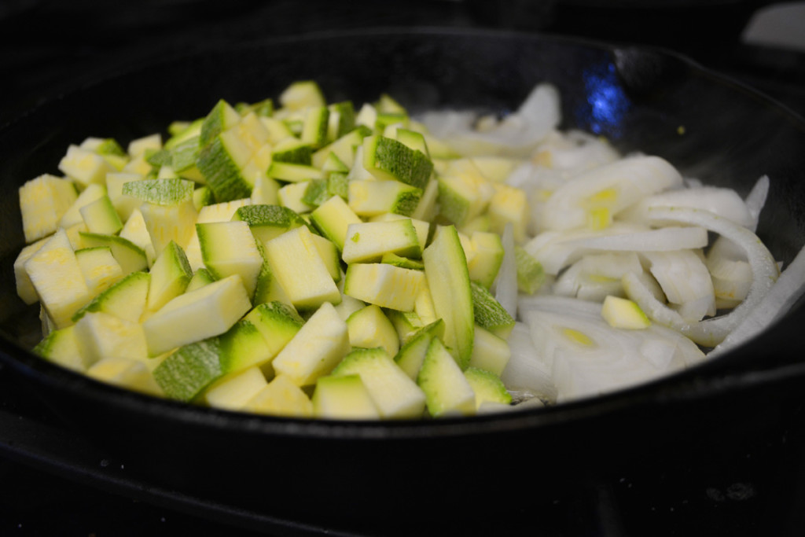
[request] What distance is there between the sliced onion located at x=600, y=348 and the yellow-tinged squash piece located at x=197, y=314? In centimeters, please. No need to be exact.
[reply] 12
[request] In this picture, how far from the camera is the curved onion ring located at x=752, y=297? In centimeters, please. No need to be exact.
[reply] 23
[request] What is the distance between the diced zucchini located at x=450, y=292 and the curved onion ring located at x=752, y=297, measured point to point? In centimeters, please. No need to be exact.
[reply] 10
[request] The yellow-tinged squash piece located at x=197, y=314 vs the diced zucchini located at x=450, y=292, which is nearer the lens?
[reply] yellow-tinged squash piece
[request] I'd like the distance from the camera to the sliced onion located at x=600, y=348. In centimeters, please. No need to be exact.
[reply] 23
